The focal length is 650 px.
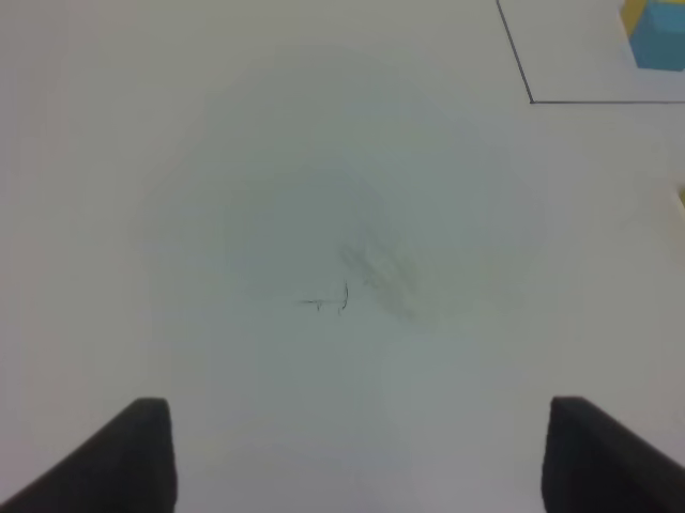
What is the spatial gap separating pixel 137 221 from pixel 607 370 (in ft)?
1.00

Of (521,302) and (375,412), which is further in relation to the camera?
(521,302)

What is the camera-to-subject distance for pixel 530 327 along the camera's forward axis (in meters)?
0.40

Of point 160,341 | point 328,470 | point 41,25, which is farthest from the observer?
point 41,25

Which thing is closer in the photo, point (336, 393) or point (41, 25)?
point (336, 393)

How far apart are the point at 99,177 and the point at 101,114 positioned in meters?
0.06

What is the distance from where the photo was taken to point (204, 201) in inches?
17.24

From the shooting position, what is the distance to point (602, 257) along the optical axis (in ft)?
1.42

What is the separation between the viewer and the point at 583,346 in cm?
39.4

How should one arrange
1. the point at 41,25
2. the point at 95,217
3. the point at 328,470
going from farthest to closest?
the point at 41,25
the point at 95,217
the point at 328,470

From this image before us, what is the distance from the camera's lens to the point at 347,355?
38.0 centimetres

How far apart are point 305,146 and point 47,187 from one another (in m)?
0.18

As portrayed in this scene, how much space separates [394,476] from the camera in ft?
1.12

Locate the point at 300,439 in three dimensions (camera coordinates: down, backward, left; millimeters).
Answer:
(100, -351, 22)

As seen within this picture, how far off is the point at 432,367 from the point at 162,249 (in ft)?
0.60

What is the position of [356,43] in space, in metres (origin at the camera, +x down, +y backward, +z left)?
(-0.174, -0.542, -0.013)

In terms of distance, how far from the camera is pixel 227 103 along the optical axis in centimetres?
49.2

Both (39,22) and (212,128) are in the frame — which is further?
(39,22)

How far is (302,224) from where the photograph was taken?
16.99 inches

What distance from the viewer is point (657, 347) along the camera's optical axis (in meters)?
0.40

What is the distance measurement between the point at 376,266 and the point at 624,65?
0.30 meters

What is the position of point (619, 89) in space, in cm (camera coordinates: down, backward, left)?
(-13.2, -53.1, -22.4)
